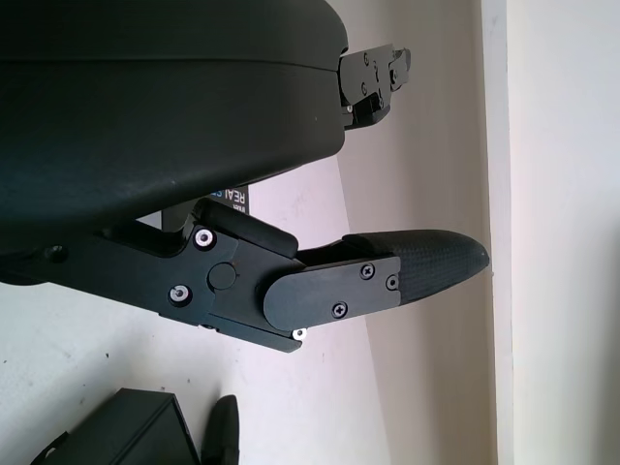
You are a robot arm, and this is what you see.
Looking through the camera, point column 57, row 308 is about 15 cm away.
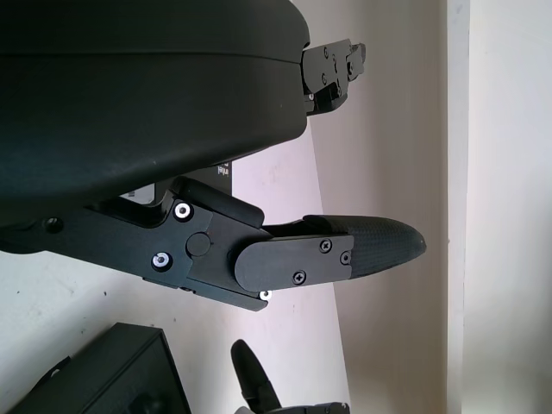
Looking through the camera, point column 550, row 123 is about 41 cm away.
